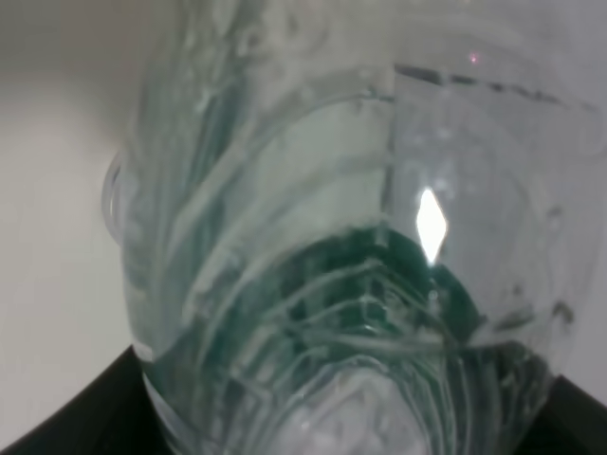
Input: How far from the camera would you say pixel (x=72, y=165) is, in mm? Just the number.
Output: 189
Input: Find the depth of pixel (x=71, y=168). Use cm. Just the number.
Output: 18.9
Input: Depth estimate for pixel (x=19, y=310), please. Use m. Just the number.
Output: 0.190
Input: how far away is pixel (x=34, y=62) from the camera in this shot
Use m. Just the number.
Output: 0.164
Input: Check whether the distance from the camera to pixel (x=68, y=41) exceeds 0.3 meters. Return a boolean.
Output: False
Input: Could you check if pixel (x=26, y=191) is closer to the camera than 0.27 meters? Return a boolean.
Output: True
